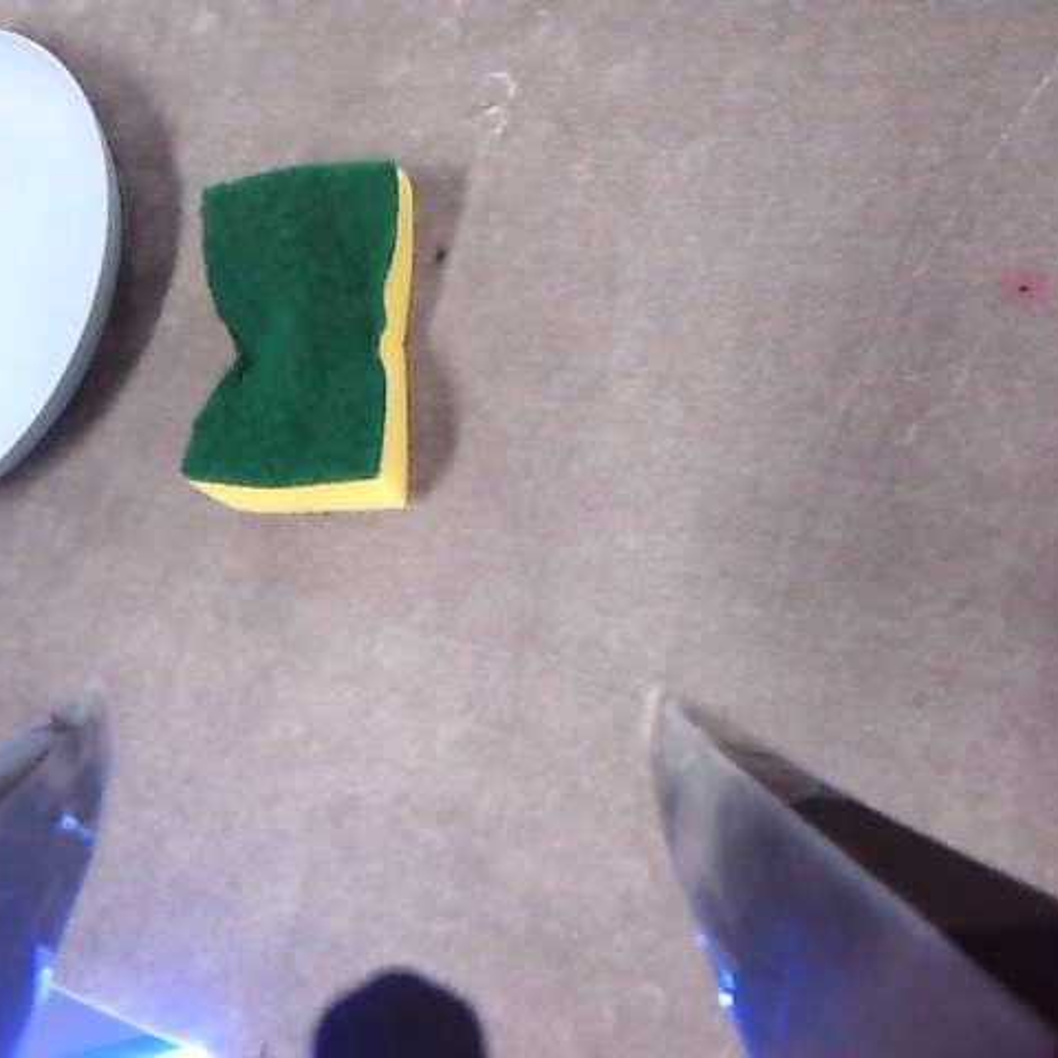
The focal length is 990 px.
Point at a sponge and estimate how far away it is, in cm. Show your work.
Location: (309, 243)
Opposite edges: (294, 511), (301, 167)
Apparent size = √((301 − 294)² + (511 − 167)²) = 344 px
Physical size ≈ 10.3 cm
Depth = focal length × physical size ÷ apparent size = 990 × 10.3 ÷ 344 = 29.6 cm
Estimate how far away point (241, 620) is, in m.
0.322
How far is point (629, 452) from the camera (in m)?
0.282
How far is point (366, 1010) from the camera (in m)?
0.283
